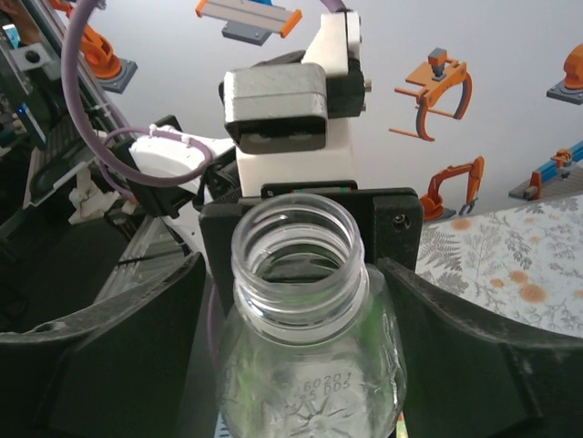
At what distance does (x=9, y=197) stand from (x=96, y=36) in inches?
135.20

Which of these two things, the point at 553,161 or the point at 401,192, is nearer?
the point at 401,192

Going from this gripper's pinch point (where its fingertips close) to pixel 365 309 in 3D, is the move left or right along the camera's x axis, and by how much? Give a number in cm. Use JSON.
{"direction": "right", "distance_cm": 2.5}

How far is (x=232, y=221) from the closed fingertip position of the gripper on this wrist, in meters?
0.03

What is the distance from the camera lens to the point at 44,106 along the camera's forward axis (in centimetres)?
73.8

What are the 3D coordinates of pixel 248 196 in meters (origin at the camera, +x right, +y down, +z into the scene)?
(-0.024, -0.011, 0.188)

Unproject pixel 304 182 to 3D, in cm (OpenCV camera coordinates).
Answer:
(0.6, -1.8, 18.1)

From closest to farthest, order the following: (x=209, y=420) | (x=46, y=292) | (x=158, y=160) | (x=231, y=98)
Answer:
(x=231, y=98)
(x=158, y=160)
(x=209, y=420)
(x=46, y=292)

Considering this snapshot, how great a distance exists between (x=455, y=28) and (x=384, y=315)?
689 mm

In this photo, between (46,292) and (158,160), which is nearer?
(158,160)

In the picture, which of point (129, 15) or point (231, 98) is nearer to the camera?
point (231, 98)

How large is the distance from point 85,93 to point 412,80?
635mm

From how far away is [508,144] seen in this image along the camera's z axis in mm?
770

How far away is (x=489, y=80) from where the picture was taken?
69.1cm

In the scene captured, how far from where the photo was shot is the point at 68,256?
2.91 m

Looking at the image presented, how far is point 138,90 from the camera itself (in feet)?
2.45

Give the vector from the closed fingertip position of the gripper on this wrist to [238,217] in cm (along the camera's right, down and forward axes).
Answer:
(-2.3, -1.9, 1.3)

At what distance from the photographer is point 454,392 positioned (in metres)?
0.08

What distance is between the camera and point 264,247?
0.12 m

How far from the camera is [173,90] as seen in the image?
74.2cm

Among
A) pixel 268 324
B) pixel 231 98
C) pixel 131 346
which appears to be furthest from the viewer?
pixel 231 98

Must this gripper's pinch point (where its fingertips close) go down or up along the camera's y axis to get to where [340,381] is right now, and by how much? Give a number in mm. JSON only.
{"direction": "down", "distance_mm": 29}

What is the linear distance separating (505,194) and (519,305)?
337 millimetres

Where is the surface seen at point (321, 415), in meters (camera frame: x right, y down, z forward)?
(0.008, 0.058, 0.105)

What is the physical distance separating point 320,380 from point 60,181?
775mm

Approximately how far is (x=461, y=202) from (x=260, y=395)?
2.850 feet

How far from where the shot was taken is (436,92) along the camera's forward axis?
27.97 inches
